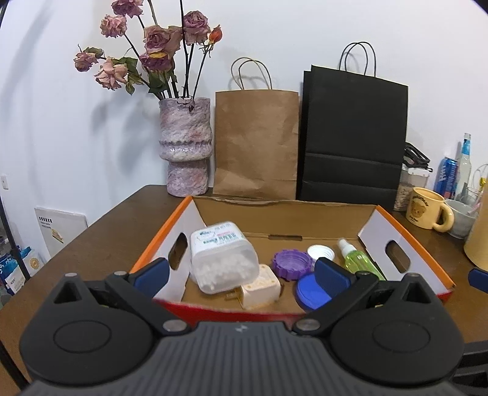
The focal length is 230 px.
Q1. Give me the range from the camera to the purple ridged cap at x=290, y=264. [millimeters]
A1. 290 mm

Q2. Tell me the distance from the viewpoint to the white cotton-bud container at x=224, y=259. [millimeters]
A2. 228 mm

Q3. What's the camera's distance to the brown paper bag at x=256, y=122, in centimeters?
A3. 52 cm

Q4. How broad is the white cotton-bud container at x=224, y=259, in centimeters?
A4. 7 cm

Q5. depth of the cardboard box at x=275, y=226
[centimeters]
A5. 39 cm

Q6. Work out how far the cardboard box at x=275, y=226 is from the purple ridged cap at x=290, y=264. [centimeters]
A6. 11 cm

